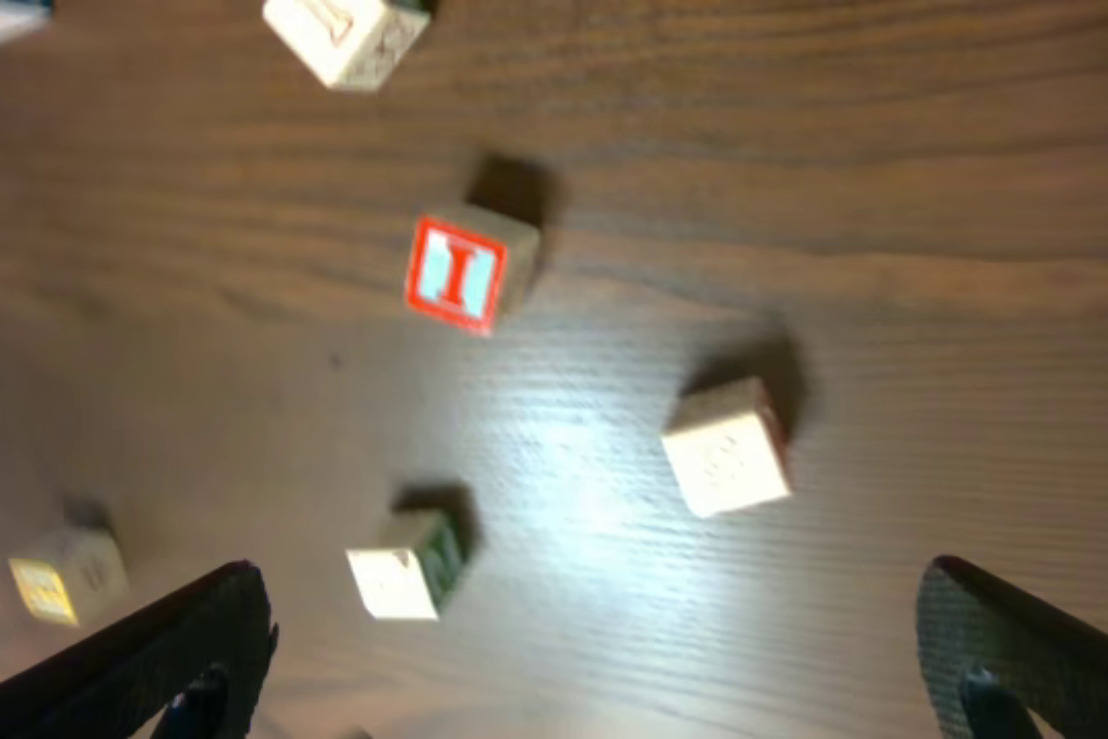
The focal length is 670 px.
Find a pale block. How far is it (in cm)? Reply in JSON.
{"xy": [405, 571], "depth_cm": 25.0}
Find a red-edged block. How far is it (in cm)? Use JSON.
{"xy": [472, 253], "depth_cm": 19.9}
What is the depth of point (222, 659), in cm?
8.5
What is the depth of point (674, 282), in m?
0.22
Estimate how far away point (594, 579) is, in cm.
26.6
